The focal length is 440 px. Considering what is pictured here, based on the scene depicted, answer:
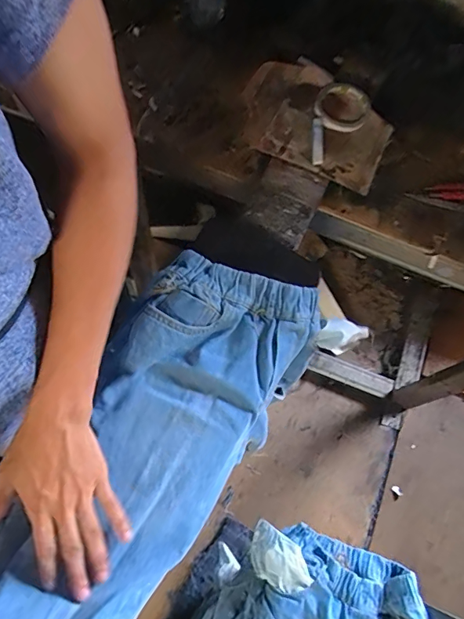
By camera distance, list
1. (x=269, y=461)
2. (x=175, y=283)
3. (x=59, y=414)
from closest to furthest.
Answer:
(x=59, y=414) < (x=175, y=283) < (x=269, y=461)

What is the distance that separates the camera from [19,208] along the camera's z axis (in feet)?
1.038

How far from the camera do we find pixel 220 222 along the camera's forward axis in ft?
4.667

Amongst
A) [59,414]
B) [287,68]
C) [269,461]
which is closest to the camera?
[59,414]

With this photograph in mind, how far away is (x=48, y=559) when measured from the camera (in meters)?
0.440

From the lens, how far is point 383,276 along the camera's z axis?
1.503 meters

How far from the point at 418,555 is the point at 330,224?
3.713 ft

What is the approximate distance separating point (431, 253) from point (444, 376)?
53.9 cm

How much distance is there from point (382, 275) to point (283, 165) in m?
0.966

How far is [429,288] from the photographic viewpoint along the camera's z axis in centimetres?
144.2

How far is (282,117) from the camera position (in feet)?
2.210

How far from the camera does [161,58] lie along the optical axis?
0.904 meters

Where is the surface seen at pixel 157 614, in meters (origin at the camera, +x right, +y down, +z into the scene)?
(-0.205, 0.837, 1.199)

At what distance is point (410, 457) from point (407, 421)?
114 mm

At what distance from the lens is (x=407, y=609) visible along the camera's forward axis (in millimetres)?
750

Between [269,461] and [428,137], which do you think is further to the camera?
[269,461]

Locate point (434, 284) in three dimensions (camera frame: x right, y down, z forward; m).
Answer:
(0.669, -0.082, 1.443)

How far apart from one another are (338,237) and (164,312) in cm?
37.0

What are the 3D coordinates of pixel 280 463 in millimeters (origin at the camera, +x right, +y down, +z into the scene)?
(148, 474, 1345)

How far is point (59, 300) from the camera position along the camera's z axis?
1.370ft

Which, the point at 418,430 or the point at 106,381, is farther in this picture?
the point at 418,430

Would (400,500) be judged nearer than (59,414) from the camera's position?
No

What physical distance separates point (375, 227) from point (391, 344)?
2.854 ft
